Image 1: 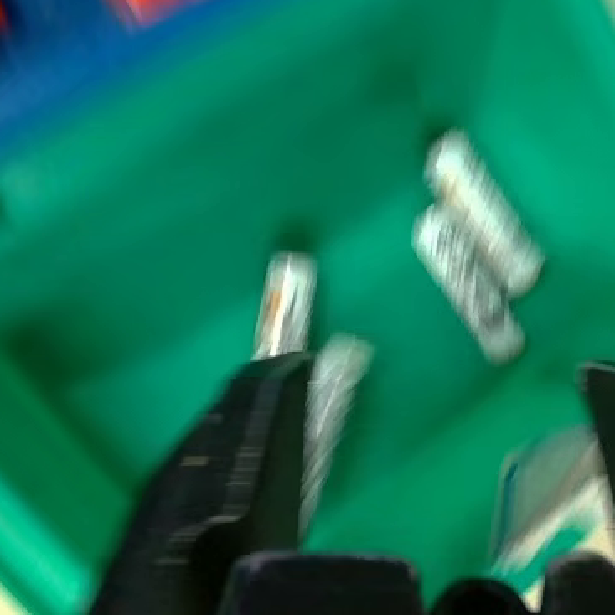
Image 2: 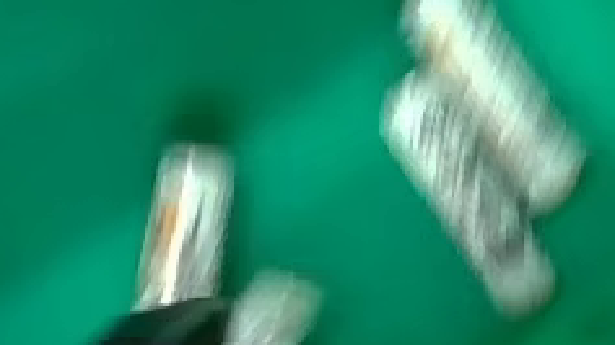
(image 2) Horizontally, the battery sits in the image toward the right.
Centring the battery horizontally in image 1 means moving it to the left.
